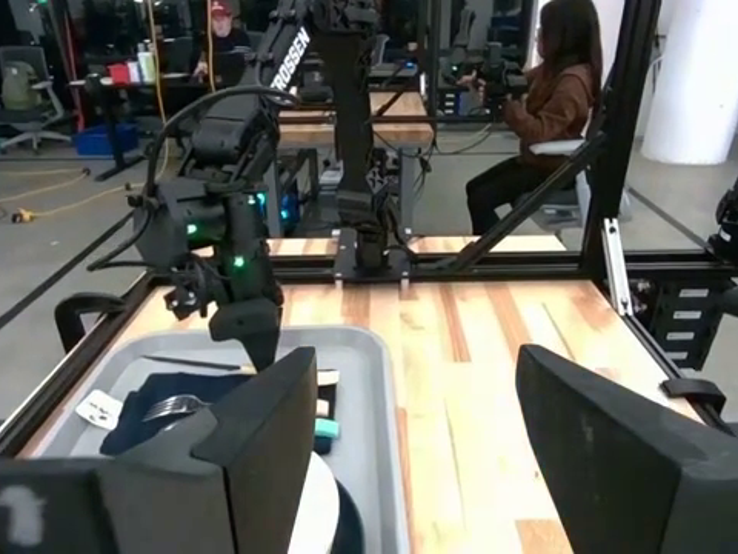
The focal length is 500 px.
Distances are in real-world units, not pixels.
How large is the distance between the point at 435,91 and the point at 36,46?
423.3 cm

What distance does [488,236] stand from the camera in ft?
2.597

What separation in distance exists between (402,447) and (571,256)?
1.681 ft

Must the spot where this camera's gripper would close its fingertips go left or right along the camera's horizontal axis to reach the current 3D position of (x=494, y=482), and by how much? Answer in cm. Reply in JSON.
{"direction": "right", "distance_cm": 10.6}

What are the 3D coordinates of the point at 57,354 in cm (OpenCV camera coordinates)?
(-128.2, 32.0, 205.3)

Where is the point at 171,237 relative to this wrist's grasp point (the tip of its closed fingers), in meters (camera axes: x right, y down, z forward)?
(-0.194, -0.056, 0.354)

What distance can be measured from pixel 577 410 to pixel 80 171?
4985 millimetres

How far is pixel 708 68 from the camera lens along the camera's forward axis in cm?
384.9

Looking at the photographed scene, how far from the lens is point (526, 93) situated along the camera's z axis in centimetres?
178.4

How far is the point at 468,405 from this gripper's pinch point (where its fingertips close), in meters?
0.478

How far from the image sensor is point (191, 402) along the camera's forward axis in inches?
21.47

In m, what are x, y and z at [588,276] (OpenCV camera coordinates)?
(0.359, -0.001, 0.808)

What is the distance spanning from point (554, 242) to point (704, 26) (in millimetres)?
4053

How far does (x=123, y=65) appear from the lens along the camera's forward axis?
12.251 ft

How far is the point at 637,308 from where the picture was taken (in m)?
0.826

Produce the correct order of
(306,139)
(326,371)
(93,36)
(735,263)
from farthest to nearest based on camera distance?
(93,36) → (306,139) → (735,263) → (326,371)

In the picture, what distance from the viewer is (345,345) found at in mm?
655

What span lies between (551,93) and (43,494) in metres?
2.092

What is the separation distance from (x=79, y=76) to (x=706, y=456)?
502.7 centimetres

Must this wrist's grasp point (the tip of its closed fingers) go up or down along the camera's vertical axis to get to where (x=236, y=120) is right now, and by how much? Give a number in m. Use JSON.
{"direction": "up", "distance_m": 0.176}

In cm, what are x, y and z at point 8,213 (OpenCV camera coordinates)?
(-248.7, -44.0, 344.9)

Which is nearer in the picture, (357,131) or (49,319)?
(357,131)

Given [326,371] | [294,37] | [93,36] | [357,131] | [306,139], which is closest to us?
[294,37]

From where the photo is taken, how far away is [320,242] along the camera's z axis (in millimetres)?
973

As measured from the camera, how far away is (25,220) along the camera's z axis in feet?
11.056

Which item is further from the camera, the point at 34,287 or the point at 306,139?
the point at 34,287

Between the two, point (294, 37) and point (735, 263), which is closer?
point (294, 37)
